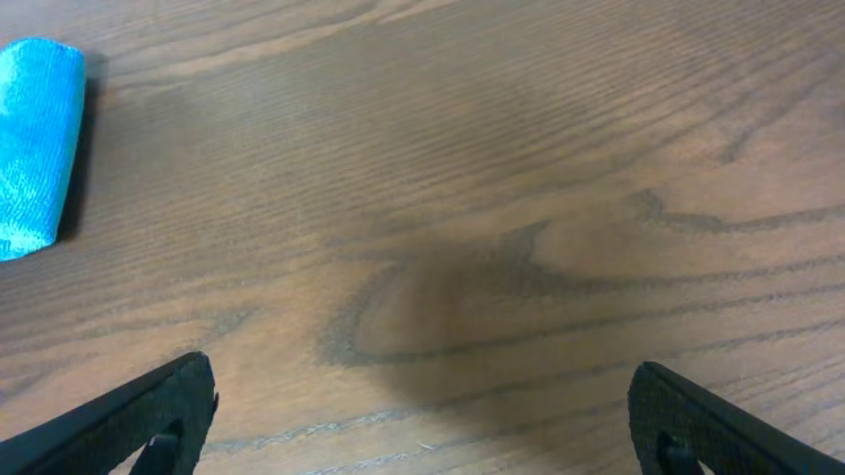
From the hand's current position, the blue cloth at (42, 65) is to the left.
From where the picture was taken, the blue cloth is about 28.1 centimeters away.
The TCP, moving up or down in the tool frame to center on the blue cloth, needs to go 5.7 centimeters up.
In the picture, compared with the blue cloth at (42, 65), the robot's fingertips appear lower.
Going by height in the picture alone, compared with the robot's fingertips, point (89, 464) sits lower.
